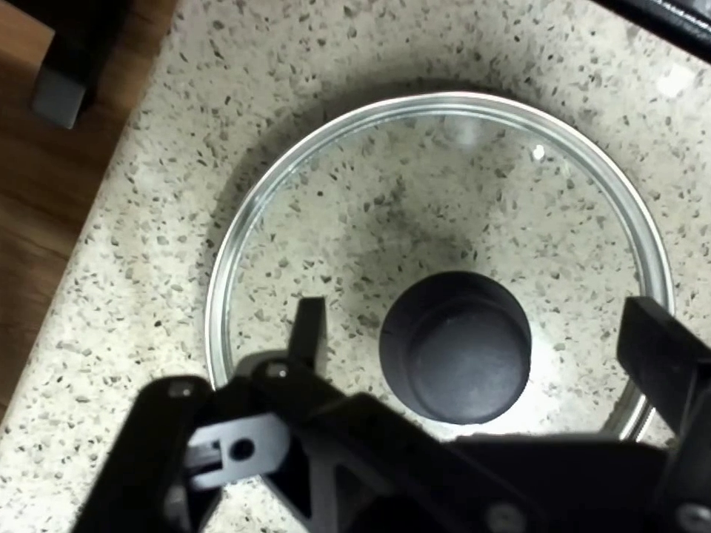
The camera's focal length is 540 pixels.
What distance is the spot at (70, 125) from the camera at? In inches, please.
Answer: ~37.8 inches.
How far away does the spot at (476, 66) sit from the point where this was shot? In inches, please.
Answer: ~8.6 inches.
Need depth of the spot at (416, 474) from the camera. In inches, please.
Answer: ~3.1 inches.
How much more depth does the spot at (16, 166) have than the spot at (164, 175)? In inches, please.
Answer: ~32.2 inches.
Camera distance of the spot at (636, 146)? In inches, please.
Answer: ~8.8 inches.
